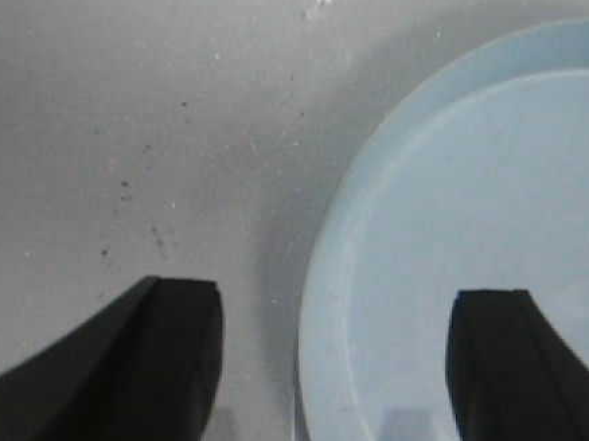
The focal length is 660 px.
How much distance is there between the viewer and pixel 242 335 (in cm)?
19.6

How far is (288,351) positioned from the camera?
0.197 m

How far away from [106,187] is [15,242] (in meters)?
0.029

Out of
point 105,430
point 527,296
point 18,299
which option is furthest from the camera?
point 18,299

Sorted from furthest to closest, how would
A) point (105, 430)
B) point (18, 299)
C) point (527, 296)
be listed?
point (18, 299), point (527, 296), point (105, 430)

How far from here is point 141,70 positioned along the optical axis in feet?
0.644

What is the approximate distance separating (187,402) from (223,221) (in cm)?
11.1

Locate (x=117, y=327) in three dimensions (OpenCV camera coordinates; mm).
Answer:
(-25, 15, 97)

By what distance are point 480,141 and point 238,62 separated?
7.8 centimetres

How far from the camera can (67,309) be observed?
0.638ft

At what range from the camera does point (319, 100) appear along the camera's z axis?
0.198m

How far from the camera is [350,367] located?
0.197 metres

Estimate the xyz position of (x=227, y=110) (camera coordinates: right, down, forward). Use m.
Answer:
(-0.020, -0.033, 0.197)

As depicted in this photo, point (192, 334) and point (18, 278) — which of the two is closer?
point (192, 334)

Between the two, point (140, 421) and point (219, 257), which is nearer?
point (140, 421)

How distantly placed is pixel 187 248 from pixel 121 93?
4.9cm

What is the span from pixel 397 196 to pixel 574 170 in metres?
0.057

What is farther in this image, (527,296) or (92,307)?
(92,307)

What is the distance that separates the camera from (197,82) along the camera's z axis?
19.7 centimetres

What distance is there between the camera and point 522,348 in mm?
97

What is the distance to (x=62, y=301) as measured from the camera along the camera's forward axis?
194 millimetres

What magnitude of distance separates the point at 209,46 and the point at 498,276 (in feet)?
0.366

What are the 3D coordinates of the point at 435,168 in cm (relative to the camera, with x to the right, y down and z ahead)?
(4.3, -1.6, 19.9)
